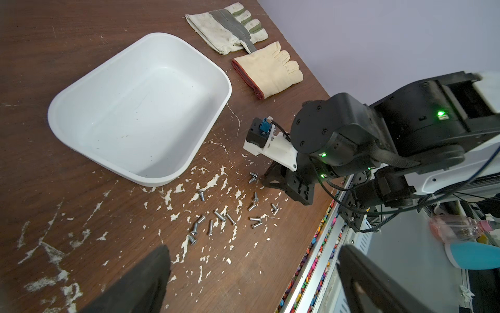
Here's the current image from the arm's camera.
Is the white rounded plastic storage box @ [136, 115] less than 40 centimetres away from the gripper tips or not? Yes
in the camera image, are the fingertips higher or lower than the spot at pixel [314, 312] Higher
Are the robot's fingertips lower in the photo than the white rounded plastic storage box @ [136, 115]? Yes
